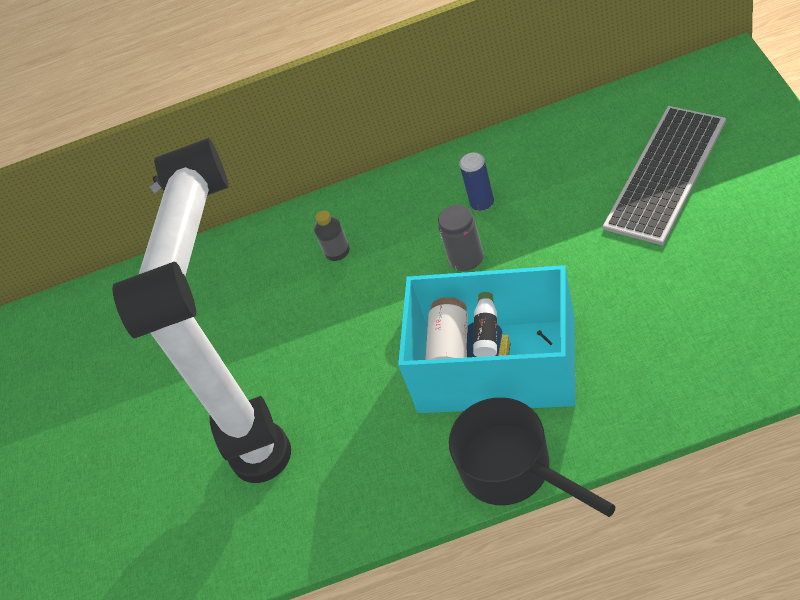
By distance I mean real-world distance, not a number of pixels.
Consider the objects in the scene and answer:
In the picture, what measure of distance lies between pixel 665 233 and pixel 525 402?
0.471 meters

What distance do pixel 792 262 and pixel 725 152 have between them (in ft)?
1.041

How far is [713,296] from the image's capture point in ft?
7.288

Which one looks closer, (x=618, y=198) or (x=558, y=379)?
(x=558, y=379)

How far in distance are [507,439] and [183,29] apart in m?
2.649

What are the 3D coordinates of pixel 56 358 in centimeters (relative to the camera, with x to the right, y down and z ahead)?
(-74.2, 12.6, 249.9)

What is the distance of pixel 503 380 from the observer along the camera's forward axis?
2094 mm

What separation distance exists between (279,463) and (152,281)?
0.562 meters

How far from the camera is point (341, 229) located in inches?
96.16

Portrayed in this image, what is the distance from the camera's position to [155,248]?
1826mm

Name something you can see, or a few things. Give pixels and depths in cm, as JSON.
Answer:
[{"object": "bottle", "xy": [485, 326], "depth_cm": 211.8}]

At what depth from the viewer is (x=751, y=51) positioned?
8.462 ft

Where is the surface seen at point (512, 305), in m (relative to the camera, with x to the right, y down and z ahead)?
(0.217, 0.011, 2.231)

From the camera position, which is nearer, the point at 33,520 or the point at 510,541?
the point at 33,520

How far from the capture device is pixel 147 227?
101.18 inches

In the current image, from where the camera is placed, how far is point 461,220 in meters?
2.297

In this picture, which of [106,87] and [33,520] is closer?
[33,520]

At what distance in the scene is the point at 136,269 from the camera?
2.603m
